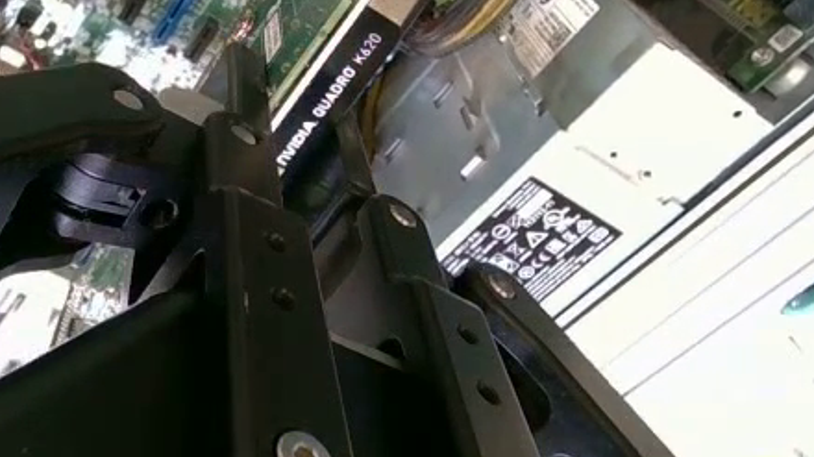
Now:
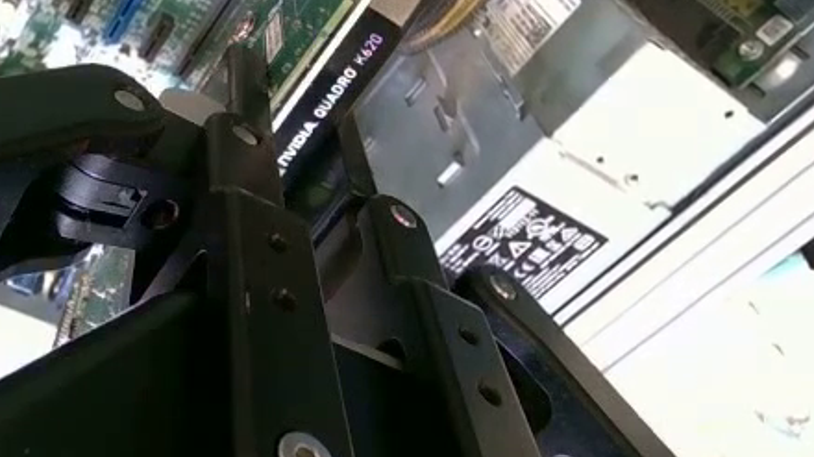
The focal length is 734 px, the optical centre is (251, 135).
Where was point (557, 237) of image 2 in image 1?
[573, 229]
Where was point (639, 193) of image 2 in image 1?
[651, 188]
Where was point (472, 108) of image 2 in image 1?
[495, 106]
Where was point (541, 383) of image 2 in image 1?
on the gripper
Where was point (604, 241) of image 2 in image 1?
[618, 234]
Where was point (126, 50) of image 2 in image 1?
[173, 51]
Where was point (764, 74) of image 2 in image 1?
[775, 79]
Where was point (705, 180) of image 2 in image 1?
[716, 178]
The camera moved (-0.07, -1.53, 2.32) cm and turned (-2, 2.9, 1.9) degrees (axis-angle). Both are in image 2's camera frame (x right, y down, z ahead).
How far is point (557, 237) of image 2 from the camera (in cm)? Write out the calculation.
In image 1: (573, 229)
Lens distortion: small
With the camera's turn undone = (573, 229) rotated by (2, -2.9, -1.9) degrees = (531, 192)
Disparity in y = 192 - 237 = -45 px
Pixels from centre = 192 - 135 = 57 px
Depth = (focal length * move down - pixels from centre * move ahead) / disparity = (734 * (-1.53) - 57 * 2.32) / (-45) = (-1123.02 - 132.24) / (-45) = -1255.26 / (-45) = 27.9 cm
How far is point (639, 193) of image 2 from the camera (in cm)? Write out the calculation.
In image 1: (651, 188)
Lens distortion: small
With the camera's turn undone = (651, 188) rotated by (2, -2.9, -1.9) degrees = (605, 149)
Disparity in y = 149 - 193 = -44 px
Pixels from centre = 149 - 135 = 14 px
Depth = (focal length * move down - pixels from centre * move ahead) / disparity = (734 * (-1.53) - 14 * 2.32) / (-44) = (-1123.02 - 32.48) / (-44) = -1155.5 / (-44) = 26.3 cm
